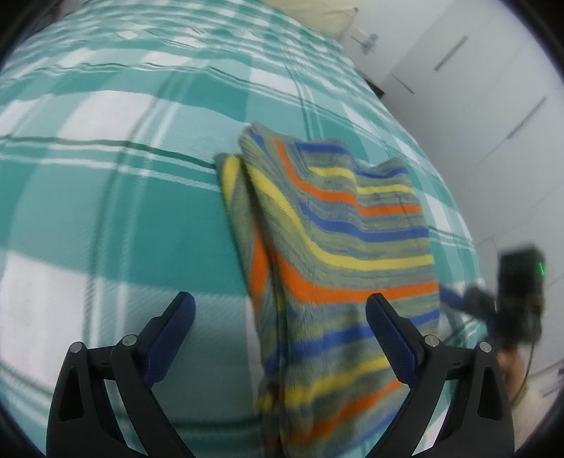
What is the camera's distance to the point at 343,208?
0.549ft

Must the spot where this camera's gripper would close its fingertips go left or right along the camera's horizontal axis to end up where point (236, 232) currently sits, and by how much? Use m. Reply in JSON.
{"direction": "left", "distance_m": 0.026}

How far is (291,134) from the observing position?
0.211 metres

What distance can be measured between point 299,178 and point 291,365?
130mm

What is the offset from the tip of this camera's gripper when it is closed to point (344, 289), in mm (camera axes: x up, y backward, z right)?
(-3, -6, 44)

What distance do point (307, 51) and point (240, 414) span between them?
99.7cm

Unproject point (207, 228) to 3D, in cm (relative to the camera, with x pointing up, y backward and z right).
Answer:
(0.2, -12.3, -4.3)

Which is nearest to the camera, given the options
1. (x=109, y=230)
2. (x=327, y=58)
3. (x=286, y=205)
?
(x=109, y=230)

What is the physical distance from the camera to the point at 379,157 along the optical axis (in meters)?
0.283

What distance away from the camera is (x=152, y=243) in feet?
0.342

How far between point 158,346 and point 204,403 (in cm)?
4.6

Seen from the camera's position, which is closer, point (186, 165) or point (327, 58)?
point (186, 165)

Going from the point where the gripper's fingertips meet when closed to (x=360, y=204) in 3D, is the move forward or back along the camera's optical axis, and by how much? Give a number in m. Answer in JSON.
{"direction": "forward", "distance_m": 0.059}

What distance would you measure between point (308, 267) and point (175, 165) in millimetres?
110

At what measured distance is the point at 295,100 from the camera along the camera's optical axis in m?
0.254

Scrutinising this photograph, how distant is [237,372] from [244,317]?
31 mm

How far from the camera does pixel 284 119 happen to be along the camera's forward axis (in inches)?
8.60

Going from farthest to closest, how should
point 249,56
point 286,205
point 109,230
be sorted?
point 249,56, point 286,205, point 109,230

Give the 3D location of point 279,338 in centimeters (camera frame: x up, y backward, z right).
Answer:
(-5.7, -10.8, 0.0)

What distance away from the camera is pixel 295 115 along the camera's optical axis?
0.766 ft

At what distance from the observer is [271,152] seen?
0.154 meters

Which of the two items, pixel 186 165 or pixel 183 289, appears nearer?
pixel 183 289

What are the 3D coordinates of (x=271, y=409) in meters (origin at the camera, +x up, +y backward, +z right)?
(-0.097, -0.089, -0.004)

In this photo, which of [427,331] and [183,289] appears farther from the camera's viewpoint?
[427,331]

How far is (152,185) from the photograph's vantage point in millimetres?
117

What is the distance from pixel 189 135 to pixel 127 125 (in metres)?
0.056

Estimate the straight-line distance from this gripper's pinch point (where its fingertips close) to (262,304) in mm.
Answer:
19
